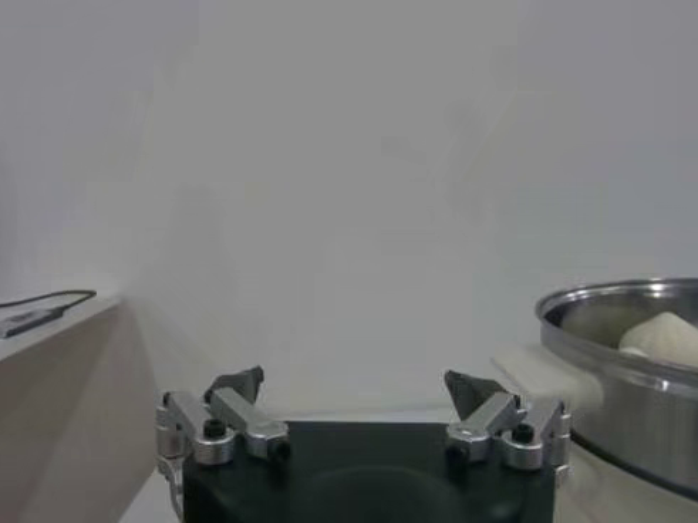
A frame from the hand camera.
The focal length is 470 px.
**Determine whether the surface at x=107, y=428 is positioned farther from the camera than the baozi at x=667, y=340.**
Yes

